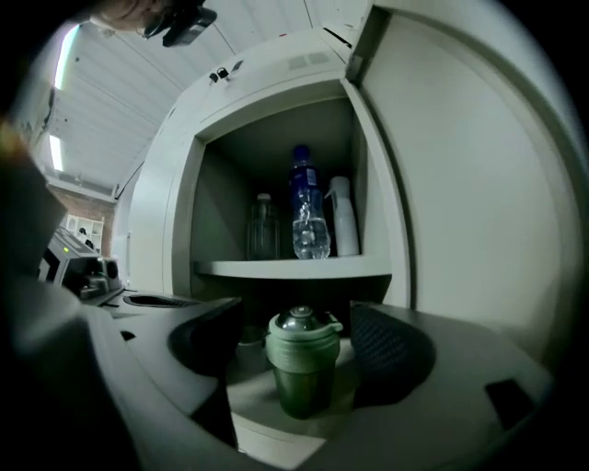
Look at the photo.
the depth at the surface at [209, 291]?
22.7 centimetres.
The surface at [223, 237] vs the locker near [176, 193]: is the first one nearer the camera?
No.
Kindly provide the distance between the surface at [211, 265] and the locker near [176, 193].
12.0 centimetres.
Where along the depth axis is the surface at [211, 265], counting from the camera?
19.3 centimetres.
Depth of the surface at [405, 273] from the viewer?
7.3 centimetres.
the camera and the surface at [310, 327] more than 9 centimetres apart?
Yes.
